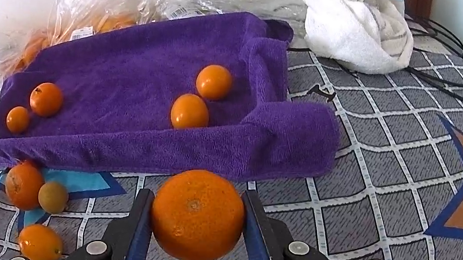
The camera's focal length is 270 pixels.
More than 20 millimetres wide: is that true of the large orange near column 198, row 208? Reply YES or NO. -> YES
The white cloth or the large orange near column 198, row 208, which one's closer? -> the large orange
Compute the depth of the purple towel in camera coordinates. -> 315 millimetres
